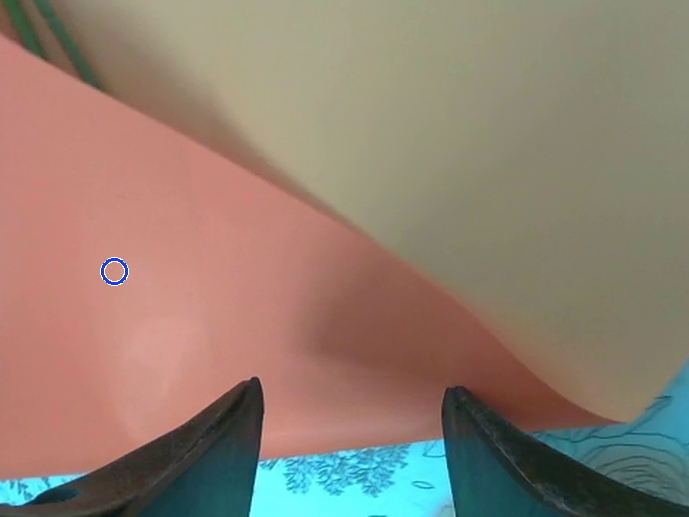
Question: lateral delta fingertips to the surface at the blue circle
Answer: 0.084m left

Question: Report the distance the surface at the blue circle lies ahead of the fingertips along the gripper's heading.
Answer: 0.059m

